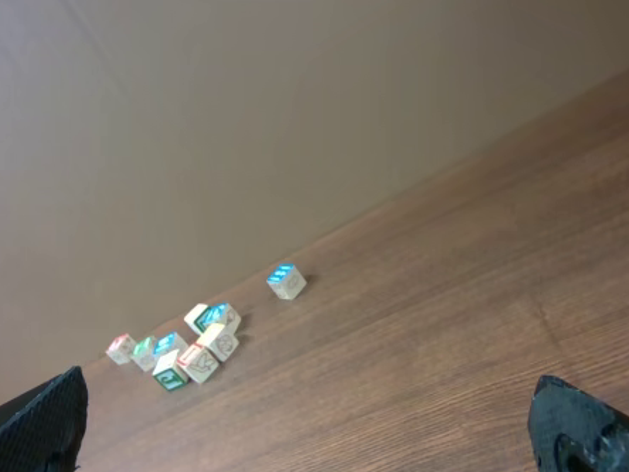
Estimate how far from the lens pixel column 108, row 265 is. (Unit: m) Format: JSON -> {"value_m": 0.68}
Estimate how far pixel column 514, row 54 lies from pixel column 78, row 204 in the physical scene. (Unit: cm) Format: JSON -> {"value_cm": 60}
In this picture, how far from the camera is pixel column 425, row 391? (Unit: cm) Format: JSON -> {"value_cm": 33}
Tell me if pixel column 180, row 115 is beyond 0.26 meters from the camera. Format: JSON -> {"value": true}
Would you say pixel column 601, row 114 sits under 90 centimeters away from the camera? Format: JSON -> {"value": true}
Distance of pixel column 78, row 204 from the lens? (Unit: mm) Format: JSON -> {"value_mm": 636}
